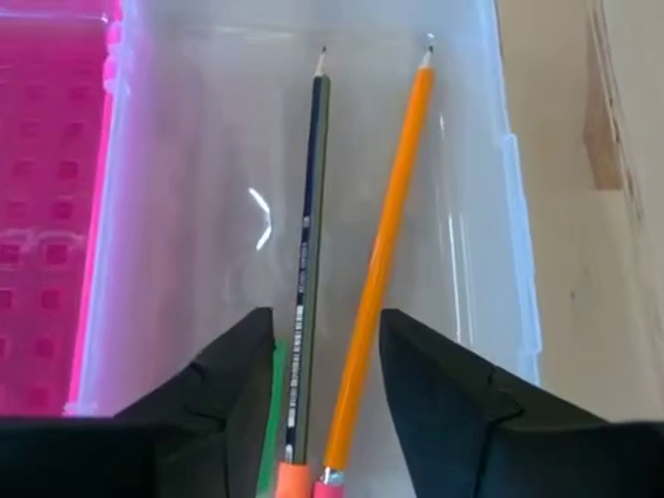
**Question:** Kindly provide the distance between the orange pencil at [392, 220] and the surface at [163, 365].
**Answer:** Approx. 101 mm.

**Question:** What's the distance from my viewpoint to the dark pencil at [309, 220]?
**Answer:** Approx. 174 mm.

**Question:** Any idea how far the dark pencil at [309, 220] is from the surface at [61, 411]?
**Answer:** Approx. 112 mm.

**Question:** Find the depth of the orange pencil at [392, 220].
**Answer:** Approx. 176 mm.

**Question:** What's the extra depth of the surface at [446, 40] beyond the surface at [163, 365]?
**Answer:** Approx. 32 mm.

